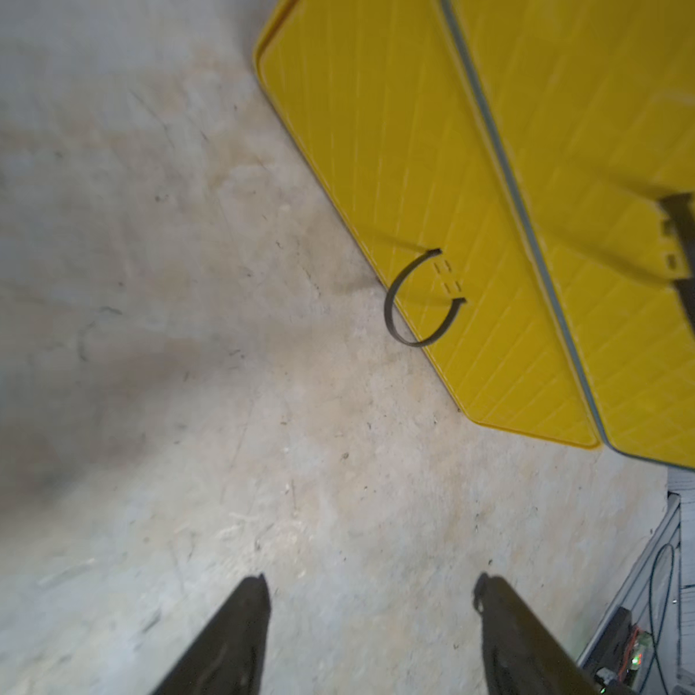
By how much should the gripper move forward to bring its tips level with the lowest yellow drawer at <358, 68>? Close to 2.9 inches.
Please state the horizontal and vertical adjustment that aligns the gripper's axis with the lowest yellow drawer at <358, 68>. 0.0 inches left and 4.3 inches up in the gripper's own frame.
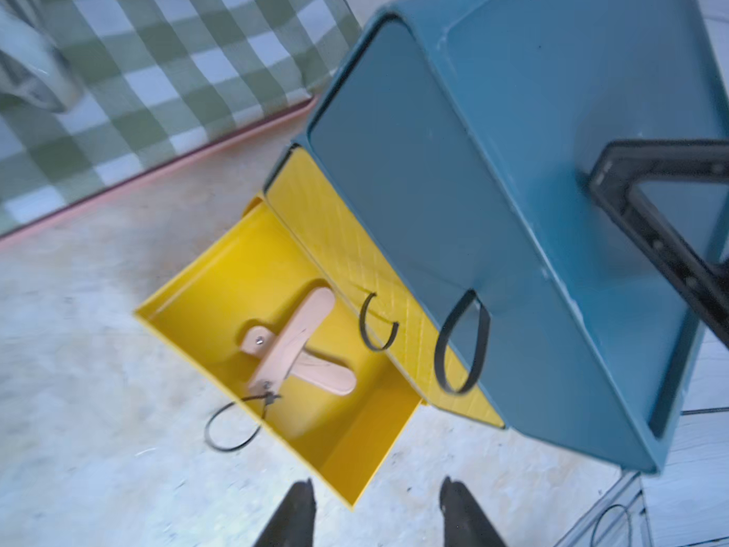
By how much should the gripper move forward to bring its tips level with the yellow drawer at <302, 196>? Close to 4.8 inches.
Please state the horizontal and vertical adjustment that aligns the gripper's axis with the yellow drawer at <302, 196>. 1.3 inches left and 1.8 inches up in the gripper's own frame.
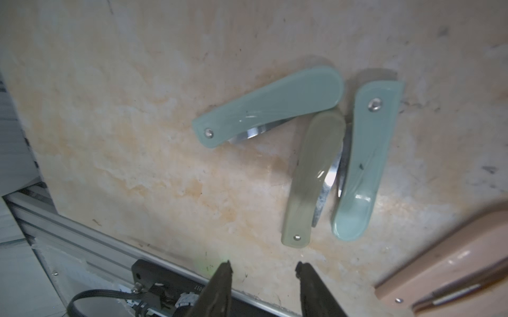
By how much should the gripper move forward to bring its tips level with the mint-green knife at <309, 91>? Close to 1.7 inches.
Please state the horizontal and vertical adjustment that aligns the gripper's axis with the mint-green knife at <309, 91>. 1.1 inches right and 3.1 inches up in the gripper's own frame.
